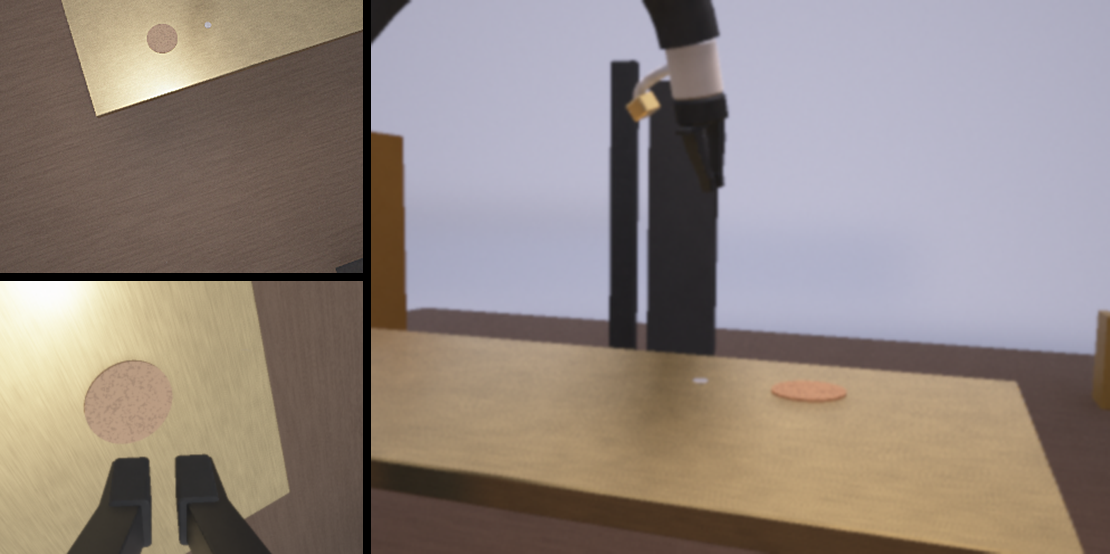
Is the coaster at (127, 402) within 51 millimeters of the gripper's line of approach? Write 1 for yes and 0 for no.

0

